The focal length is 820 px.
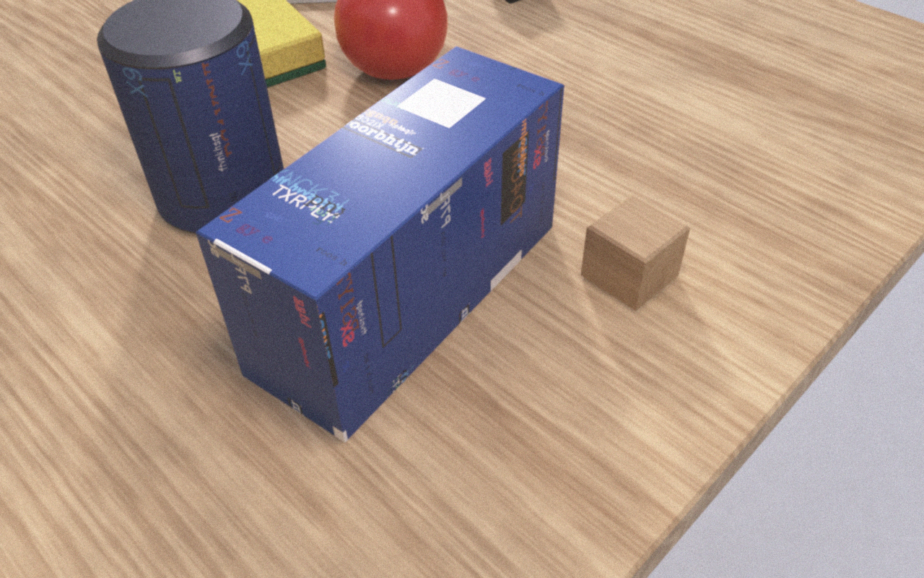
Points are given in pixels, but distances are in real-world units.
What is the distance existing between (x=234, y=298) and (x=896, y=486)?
119.5cm

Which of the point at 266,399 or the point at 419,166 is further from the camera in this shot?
the point at 266,399

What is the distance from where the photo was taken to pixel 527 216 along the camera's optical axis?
419 millimetres

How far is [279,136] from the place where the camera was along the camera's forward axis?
0.519m

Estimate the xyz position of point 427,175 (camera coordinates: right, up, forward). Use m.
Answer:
(-0.014, 0.047, 0.342)

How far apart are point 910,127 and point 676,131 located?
0.483 ft

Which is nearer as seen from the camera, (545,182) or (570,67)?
(545,182)

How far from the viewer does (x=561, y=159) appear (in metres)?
0.498

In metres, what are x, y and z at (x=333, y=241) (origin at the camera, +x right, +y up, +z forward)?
(-0.049, 0.018, 0.314)

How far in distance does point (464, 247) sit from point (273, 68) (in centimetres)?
25.3

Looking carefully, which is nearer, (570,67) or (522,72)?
(522,72)

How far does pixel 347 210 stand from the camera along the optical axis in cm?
32.7

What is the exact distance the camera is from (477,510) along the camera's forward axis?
0.335 m

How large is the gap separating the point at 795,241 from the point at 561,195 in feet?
0.424

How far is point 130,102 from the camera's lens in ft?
1.299

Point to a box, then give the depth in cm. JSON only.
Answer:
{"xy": [386, 235], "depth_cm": 31.6}

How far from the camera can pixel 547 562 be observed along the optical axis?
1.045 ft

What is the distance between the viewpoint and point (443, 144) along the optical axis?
1.171 feet
